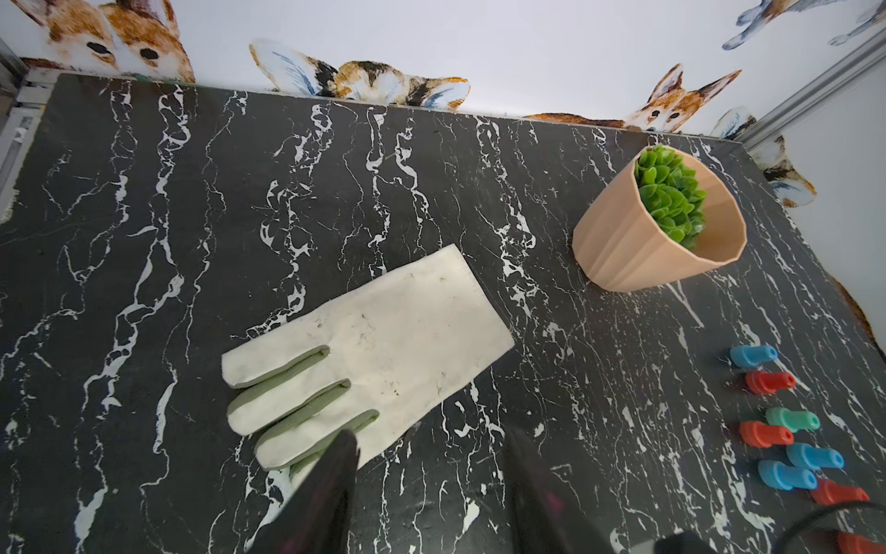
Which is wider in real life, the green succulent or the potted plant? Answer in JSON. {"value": "potted plant"}
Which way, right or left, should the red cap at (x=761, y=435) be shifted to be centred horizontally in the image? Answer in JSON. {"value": "left"}
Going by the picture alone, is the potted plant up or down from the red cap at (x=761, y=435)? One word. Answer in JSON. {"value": "up"}
